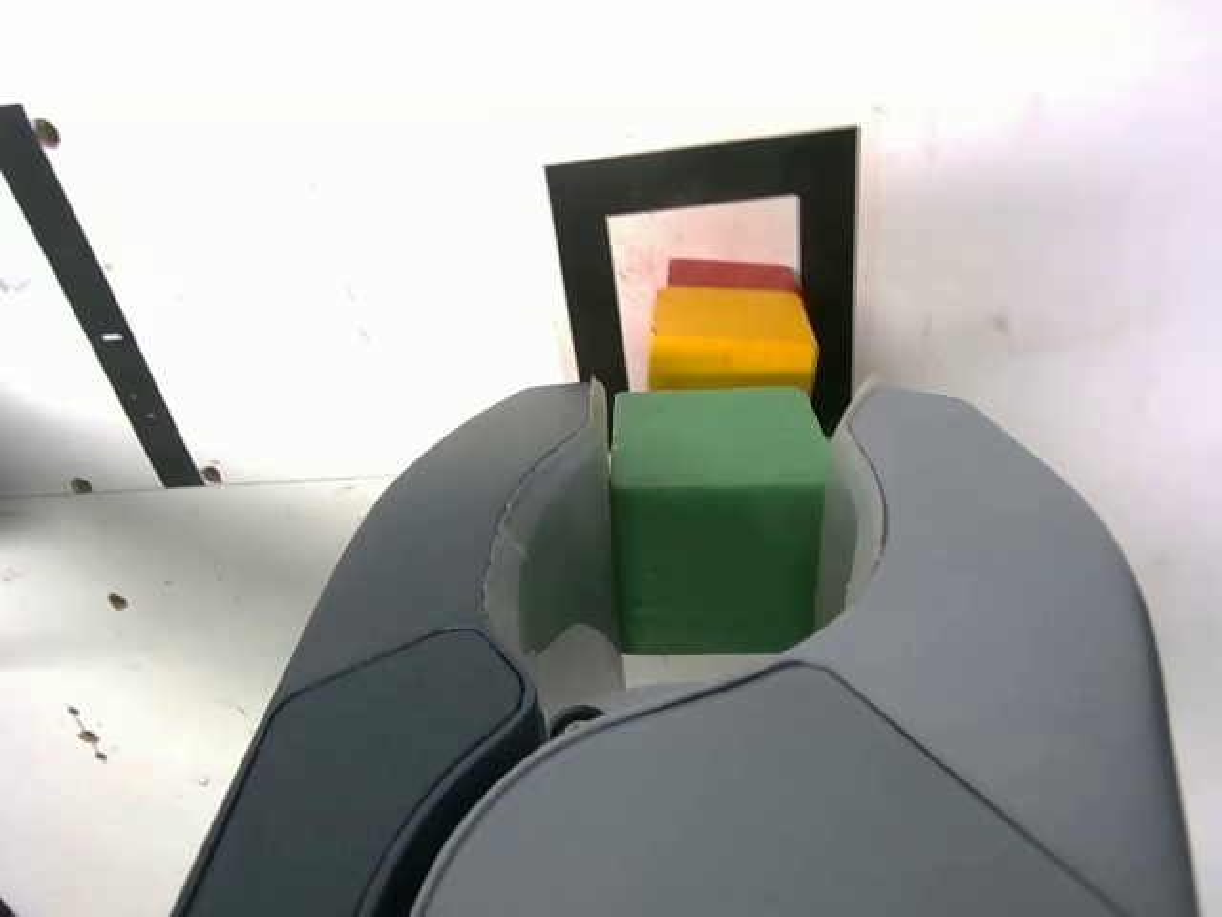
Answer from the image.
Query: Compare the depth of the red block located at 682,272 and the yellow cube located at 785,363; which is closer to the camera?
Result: The yellow cube.
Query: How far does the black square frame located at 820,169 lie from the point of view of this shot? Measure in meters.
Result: Roughly 0.231 m.
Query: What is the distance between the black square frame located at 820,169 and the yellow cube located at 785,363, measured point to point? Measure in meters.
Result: Roughly 0.085 m.
